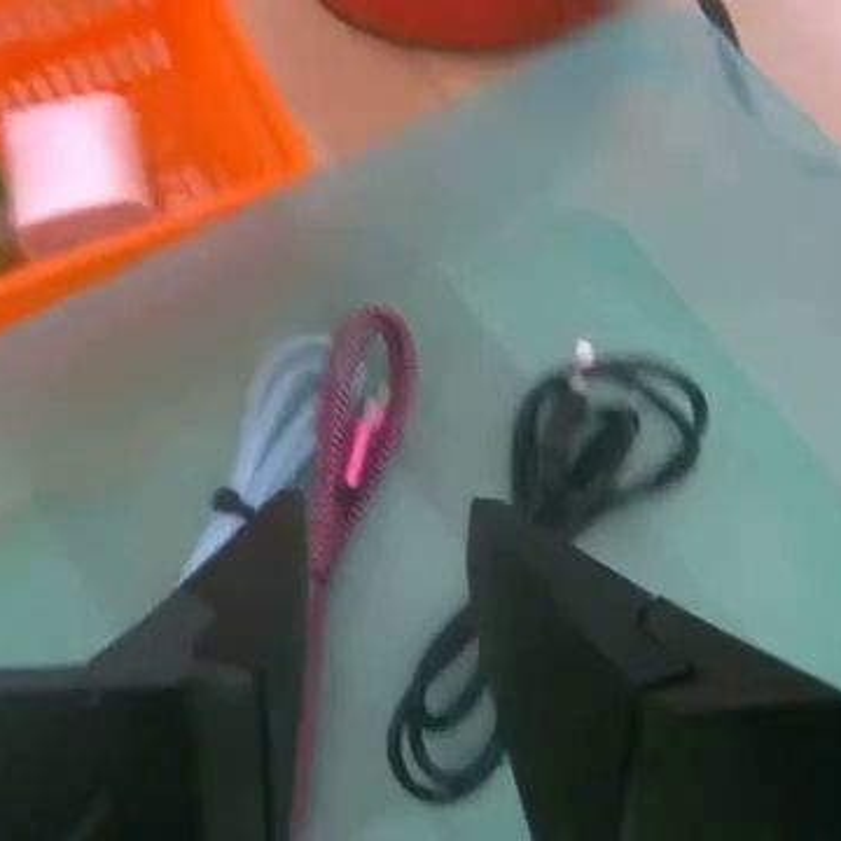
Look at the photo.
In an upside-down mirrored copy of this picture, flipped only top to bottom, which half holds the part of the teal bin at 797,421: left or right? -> right
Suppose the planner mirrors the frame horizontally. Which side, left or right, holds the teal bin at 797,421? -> left
